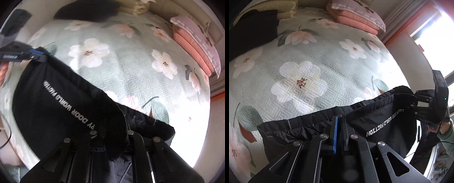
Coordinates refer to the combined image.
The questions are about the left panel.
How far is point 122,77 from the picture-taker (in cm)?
31.5

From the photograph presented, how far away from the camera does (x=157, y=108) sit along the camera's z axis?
293 mm

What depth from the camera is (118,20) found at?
0.46 metres

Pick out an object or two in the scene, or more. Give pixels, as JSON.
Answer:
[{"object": "cable", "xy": [10, 135]}, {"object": "jacket", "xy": [67, 106]}]

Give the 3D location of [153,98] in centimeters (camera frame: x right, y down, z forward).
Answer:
(15.8, 2.1, 30.3)

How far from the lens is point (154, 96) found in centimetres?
30.6

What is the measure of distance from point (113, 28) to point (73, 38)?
246mm

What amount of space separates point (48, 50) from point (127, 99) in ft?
1.54

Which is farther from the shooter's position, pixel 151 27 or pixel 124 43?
pixel 151 27

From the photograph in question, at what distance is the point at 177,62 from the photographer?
0.39 m

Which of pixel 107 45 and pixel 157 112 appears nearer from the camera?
pixel 157 112

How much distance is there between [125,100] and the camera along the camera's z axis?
0.29m

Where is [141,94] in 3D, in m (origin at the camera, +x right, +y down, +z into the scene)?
(0.107, 0.004, 0.302)

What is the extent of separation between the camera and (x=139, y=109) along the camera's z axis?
0.28m

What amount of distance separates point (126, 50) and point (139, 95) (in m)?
0.22

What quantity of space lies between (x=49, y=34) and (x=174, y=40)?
38.48 inches

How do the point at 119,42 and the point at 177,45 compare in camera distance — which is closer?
the point at 119,42

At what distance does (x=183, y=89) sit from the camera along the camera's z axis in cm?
33.9
